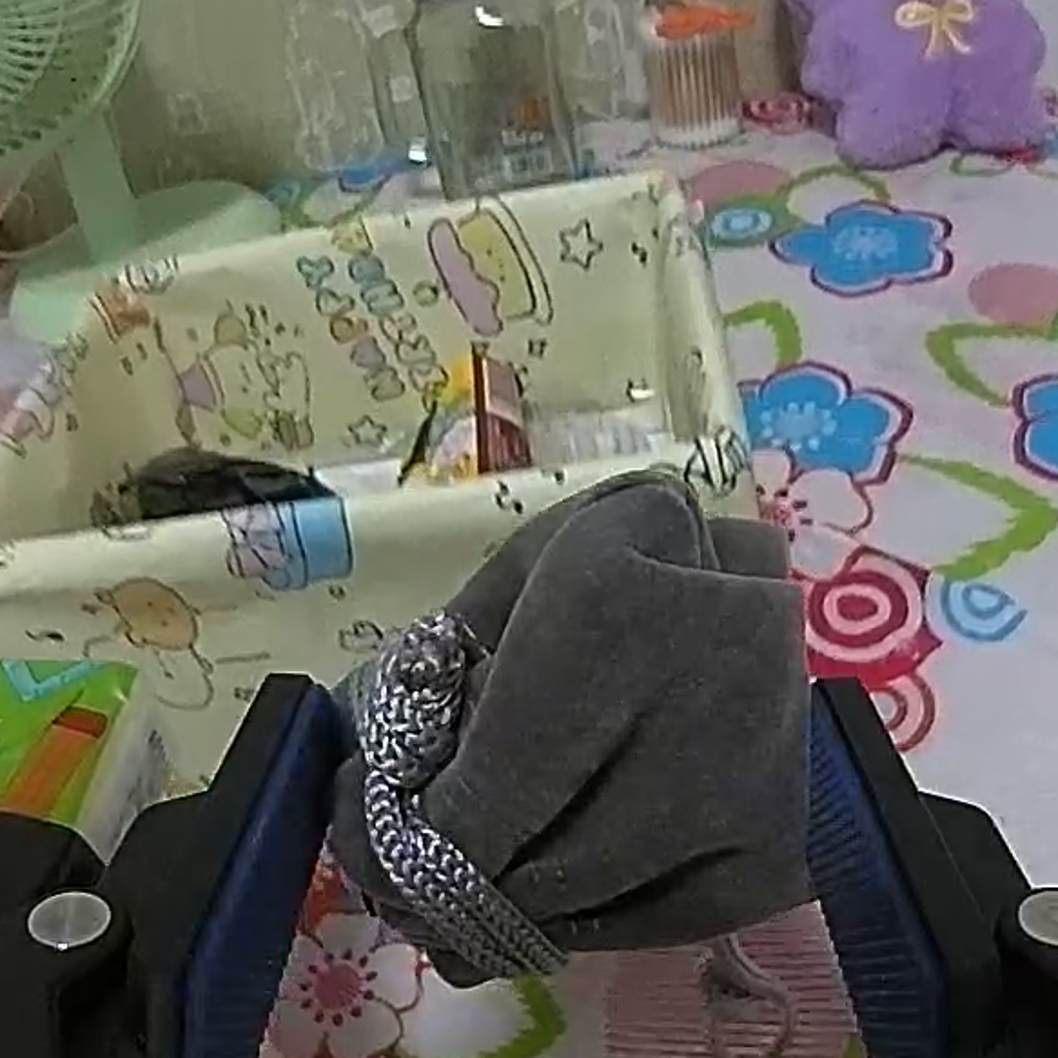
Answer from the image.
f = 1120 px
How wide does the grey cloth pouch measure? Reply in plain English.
Something like 33 mm.
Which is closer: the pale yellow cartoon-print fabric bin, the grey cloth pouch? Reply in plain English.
Closer: the grey cloth pouch
